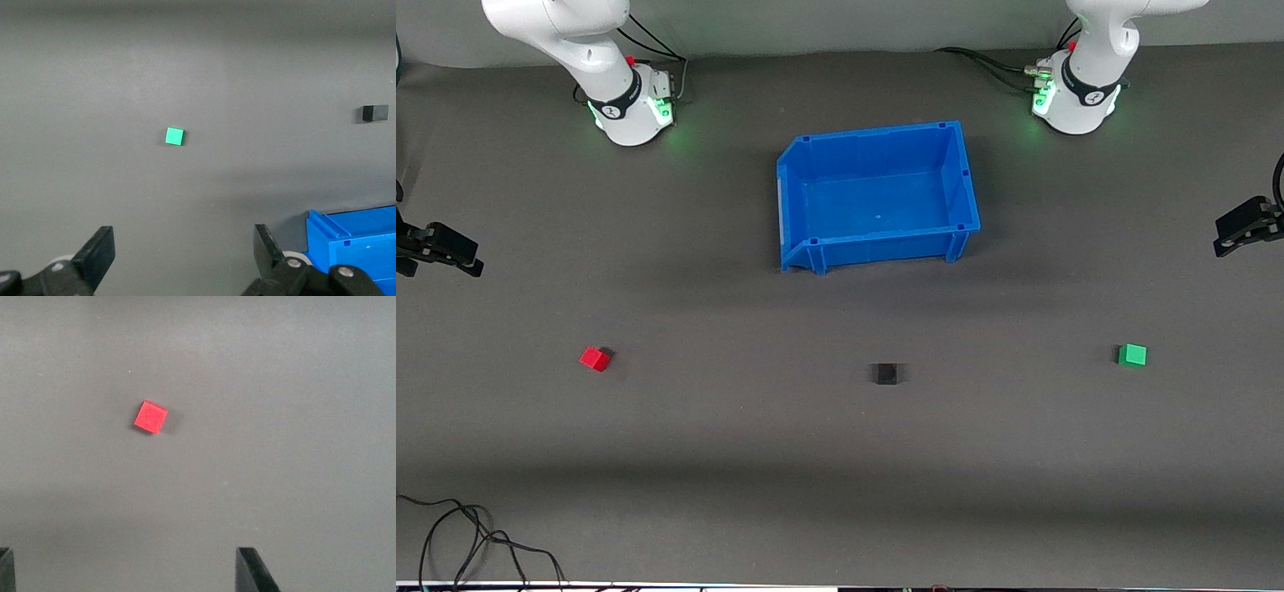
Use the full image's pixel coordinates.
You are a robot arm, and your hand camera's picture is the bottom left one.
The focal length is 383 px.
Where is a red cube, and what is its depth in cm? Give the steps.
Pixel: (151, 417)
Endpoints: (144, 430), (157, 404)
Size in the image = √((157 - 144)² + (430 - 404)²) = 29 px
Physical size ≈ 4.1 cm
Distance from the camera = focal length · physical size / size in the image = 383 · 4.1 / 29 = 54.1 cm
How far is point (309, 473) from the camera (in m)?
0.57
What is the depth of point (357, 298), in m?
0.54
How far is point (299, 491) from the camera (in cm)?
57.3
